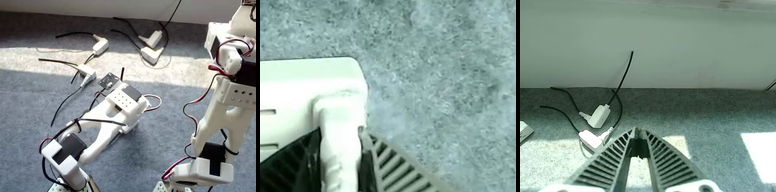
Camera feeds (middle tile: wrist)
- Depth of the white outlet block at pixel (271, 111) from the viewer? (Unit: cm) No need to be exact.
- approximately 13cm
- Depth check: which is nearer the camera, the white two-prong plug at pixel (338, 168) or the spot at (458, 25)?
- the white two-prong plug at pixel (338, 168)
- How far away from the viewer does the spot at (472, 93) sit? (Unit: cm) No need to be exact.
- approximately 15cm
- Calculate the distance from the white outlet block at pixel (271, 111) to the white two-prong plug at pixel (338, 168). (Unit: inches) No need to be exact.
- approximately 1in
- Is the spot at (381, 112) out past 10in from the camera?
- no
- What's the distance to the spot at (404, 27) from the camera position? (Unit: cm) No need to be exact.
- approximately 14cm
